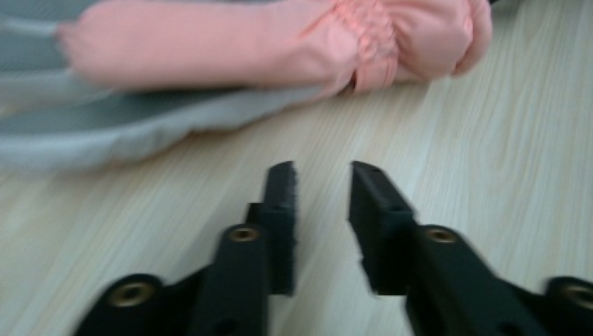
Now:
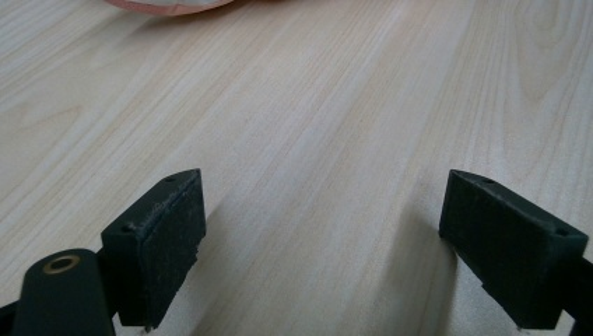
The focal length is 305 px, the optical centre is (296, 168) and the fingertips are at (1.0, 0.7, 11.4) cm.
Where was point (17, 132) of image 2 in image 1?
out of view
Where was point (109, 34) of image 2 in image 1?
[23, 182]
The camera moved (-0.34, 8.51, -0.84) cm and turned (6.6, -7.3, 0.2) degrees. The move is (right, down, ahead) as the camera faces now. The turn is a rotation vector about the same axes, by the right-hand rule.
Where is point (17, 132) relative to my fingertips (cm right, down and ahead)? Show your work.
Same point in image 1: out of view, so can't triangulate
Depth ≈ 12.3 cm
Right of the camera ≈ -11.4 cm
Down from the camera ≈ -1.5 cm
From the fingertips = (right, down, depth) − fingertips = (-11.4, -1.5, 12.3) − (1.0, 0.7, 11.4) = (-12.4, -2.2, 0.9) cm
Between the fingers? no
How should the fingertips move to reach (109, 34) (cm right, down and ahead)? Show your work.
Same point in image 1: (23, 182)
Lens distortion: small
Corrected for the turn = (23, 182) rotated by (-6.6, 7.3, -0.2) degrees = (84, 215)
Shift in y = 215 − 34 = 181 px
Pixels from centre = 215 − 168 = 47 px
Depth = (focal length × move down − pixels from centre × move ahead) ÷ shift = (305 × 8.51 − 47 × (-0.84)) ÷ 181 = (2595.55 − (-39.48)) ÷ 181 = 2635.03 ÷ 181 = 14.6 cm
Right of the camera ≈ -9.1 cm
Down from the camera ≈ -6.5 cm
From the fingertips = (right, down, depth) − fingertips = (-9.1, -6.5, 14.6) − (1.0, 0.7, 11.4) = (-10.1, -7.2, 3.2) cm
Between the fingers? no
